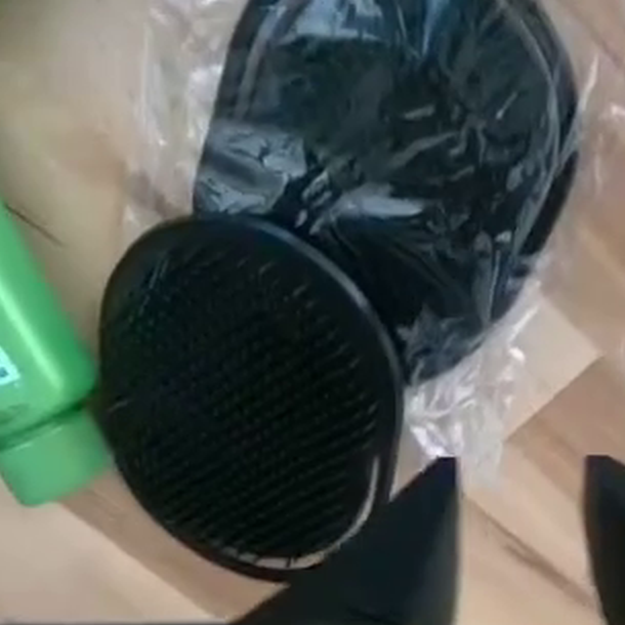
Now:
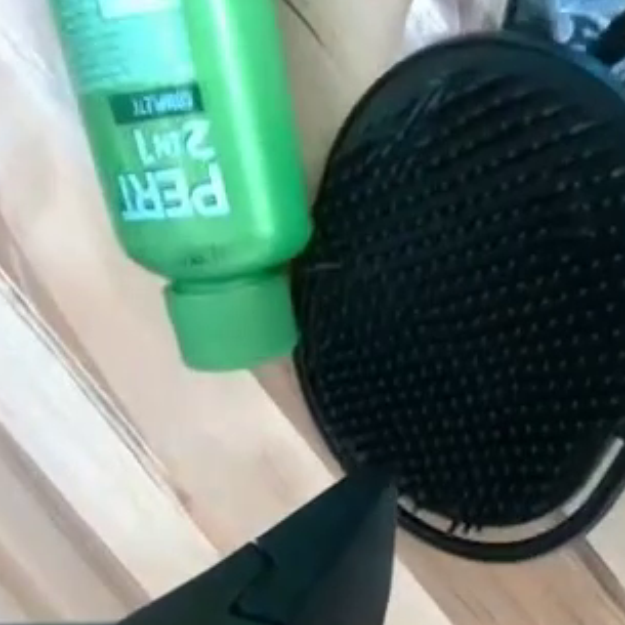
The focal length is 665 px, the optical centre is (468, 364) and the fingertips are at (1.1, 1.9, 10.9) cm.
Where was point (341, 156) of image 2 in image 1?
[108, 323]
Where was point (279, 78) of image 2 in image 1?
[34, 276]
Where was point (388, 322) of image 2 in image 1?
[184, 429]
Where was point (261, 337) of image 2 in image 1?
[79, 462]
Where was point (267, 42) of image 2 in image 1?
[15, 253]
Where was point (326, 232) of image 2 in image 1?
[113, 377]
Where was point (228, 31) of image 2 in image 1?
out of view
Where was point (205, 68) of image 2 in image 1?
out of view
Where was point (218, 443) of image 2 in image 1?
[34, 568]
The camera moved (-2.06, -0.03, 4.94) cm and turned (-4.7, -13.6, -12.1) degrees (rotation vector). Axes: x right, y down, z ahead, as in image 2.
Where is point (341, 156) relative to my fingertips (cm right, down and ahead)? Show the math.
In image 1: (108, 323)
Lens distortion: small
With the camera's turn undone = (108, 323) rotated by (4.7, 13.6, 12.1) degrees = (308, 221)
Shift in y = 221 - 156 = 65 px
Pixels from centre = 221 - 364 = -143 px
Depth = (focal length · move down - pixels from centre · move ahead) / shift = (665 · (-0.03) - (-143) · 4.94) / 65 = (-19.95 - (-706.42)) / 65 = 686.47 / 65 = 10.6 cm
Right of the camera = (x - centre x) · depth / focal length = (341 - 468) · 10.6 / 665 = -2.0 cm
Down from the camera = (y - centre y) · depth / focal length = (156 - 364) · 10.6 / 665 = -3.3 cm
From the fingertips = (right, down, depth) - fingertips = (-2.0, -3.3, 10.6) - (1.1, 1.9, 10.9) = (-3.1, -5.2, -0.3) cm
Would closing now pinch that exact spot? no
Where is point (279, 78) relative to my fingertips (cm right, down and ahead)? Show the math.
In image 1: (34, 276)
Lens distortion: small
With the camera's turn undone = (34, 276) rotated by (4.7, 13.6, 12.1) degrees = (255, 167)
Shift in y = 167 - 78 = 89 px
Pixels from centre = 167 - 364 = -197 px
Depth = (focal length · move down - pixels from centre · move ahead) / shift = (665 · (-0.03) - (-197) · 4.94) / 89 = (-19.95 - (-973.18)) / 89 = 953.23 / 89 = 10.7 cm
Right of the camera = (x - centre x) · depth / focal length = (279 - 468) · 10.7 / 665 = -3.0 cm
Down from the camera = (y - centre y) · depth / focal length = (78 - 364) · 10.7 / 665 = -4.6 cm
From the fingertips = (right, down, depth) - fingertips = (-3.0, -4.6, 10.7) - (1.1, 1.9, 10.9) = (-4.1, -6.5, -0.2) cm
Would closing now pinch that exact spot? no
